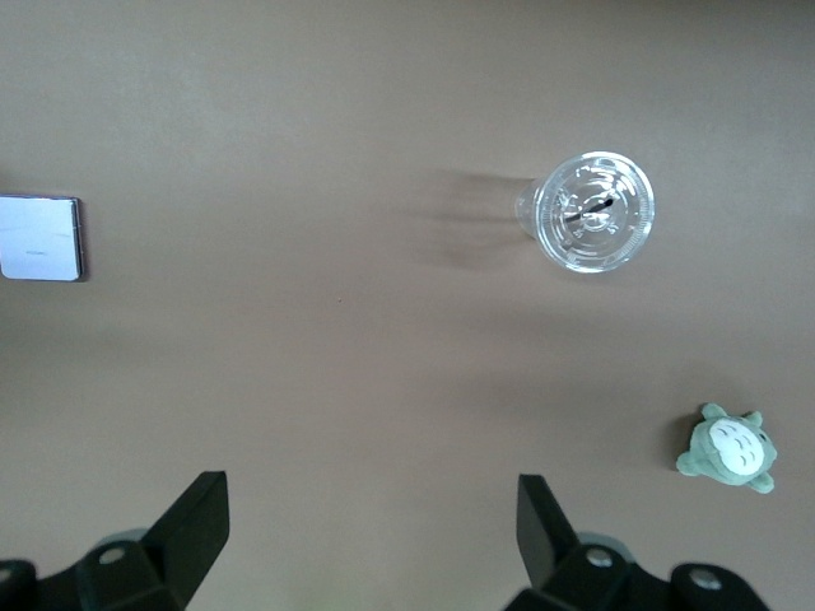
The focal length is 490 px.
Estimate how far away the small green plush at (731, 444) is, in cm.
55.8
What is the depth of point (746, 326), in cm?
58.0
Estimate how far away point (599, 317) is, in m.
0.568
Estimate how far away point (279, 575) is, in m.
0.627
